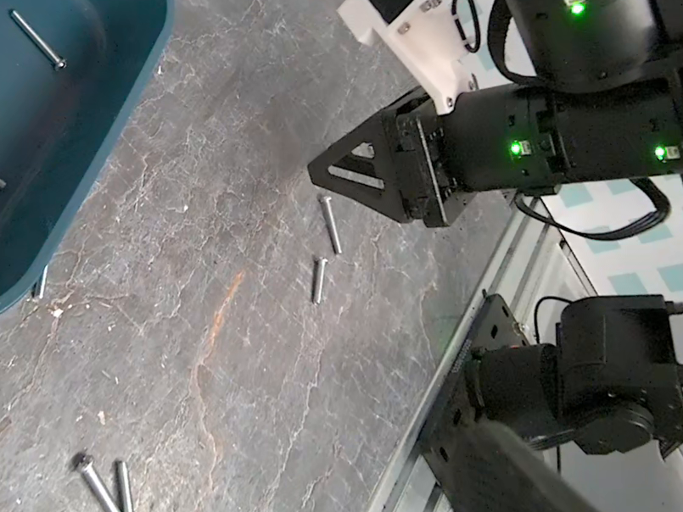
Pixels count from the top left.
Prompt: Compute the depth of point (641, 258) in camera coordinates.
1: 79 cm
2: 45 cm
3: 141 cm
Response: 1

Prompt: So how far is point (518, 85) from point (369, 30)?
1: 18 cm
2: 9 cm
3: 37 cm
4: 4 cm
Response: 2

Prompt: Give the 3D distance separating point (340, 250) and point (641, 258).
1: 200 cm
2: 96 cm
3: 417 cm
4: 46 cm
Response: 4

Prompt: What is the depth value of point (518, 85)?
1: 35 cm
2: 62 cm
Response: 1

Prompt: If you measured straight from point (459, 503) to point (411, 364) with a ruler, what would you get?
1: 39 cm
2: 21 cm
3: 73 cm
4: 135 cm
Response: 1

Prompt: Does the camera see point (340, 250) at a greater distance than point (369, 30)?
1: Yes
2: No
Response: 1

